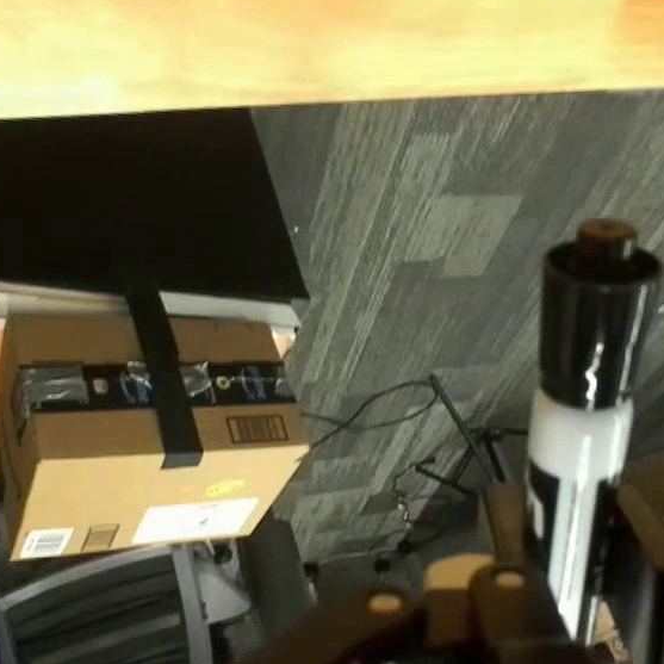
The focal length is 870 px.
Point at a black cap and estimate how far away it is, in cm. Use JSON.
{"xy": [602, 271], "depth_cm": 13.3}
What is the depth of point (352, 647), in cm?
10.9
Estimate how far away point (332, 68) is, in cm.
46.3
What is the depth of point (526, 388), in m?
2.872
